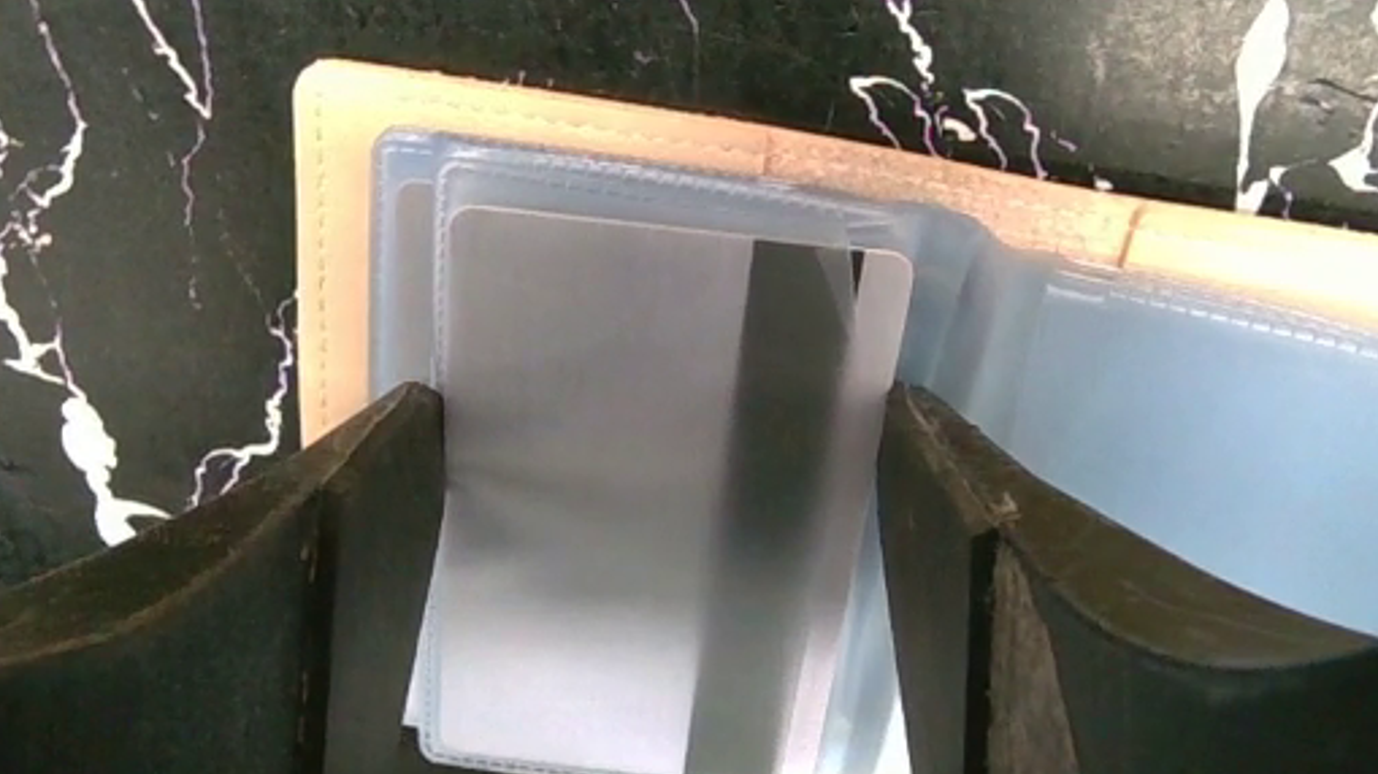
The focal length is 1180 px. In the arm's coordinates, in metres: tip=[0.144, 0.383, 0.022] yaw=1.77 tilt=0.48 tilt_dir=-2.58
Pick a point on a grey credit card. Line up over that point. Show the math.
Grey credit card: at (664, 358)
Where the gripper would land: (658, 413)
Error right in the image: about 0.002 m
Error up in the image: about 0.011 m
Image right, in the arm's axes = (cos(yaw), sin(yaw)) = (cos(1.77), sin(1.77)) = (-0.198, 0.980)
Image up, in the arm's axes = (-sin(yaw), cos(yaw)) = (-0.980, -0.198)
Move = error right * image right + error up * image up = 0.002 * (-0.198, 0.980) + 0.011 * (-0.980, -0.198) = (-0.011, 0.000) m
Goal = tip + move = (0.144, 0.383) + (-0.011, 0.000) = (0.133, 0.383) m
Length of the move = sqrt((-0.011)^2 + 0.000^2) = 0.011 m
Already lined up (within 0.02 m)? 0.011 < 0.02, so yes
